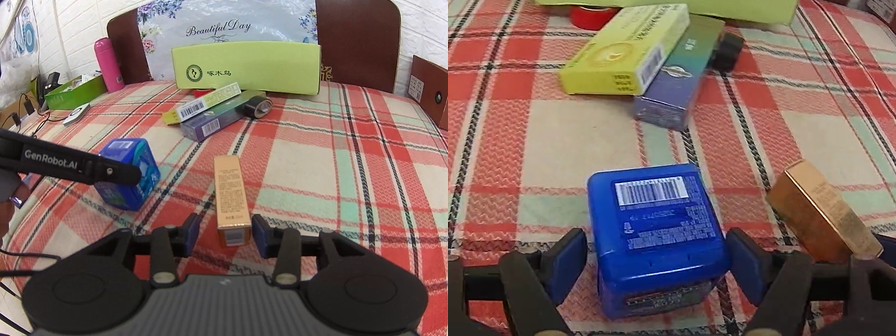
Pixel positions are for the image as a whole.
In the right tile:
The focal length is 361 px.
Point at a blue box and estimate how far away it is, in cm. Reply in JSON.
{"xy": [656, 231], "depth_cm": 13.8}
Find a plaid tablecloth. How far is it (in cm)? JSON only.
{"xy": [467, 110], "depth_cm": 24.2}
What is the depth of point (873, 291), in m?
0.08
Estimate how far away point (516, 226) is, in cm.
19.1
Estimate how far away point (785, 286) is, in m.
0.08
